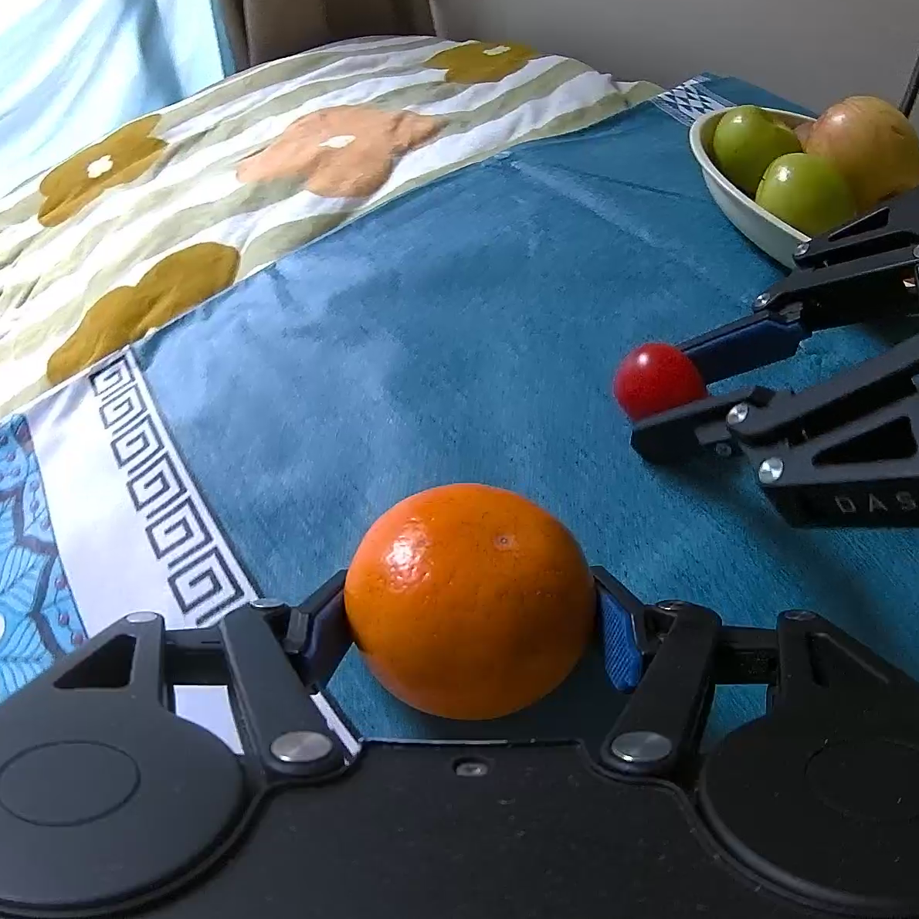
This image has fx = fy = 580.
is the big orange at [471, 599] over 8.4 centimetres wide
no
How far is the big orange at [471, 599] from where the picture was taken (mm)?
111 millimetres
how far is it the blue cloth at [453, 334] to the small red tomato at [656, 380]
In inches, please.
3.4 inches
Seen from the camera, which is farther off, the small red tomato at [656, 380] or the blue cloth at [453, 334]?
the blue cloth
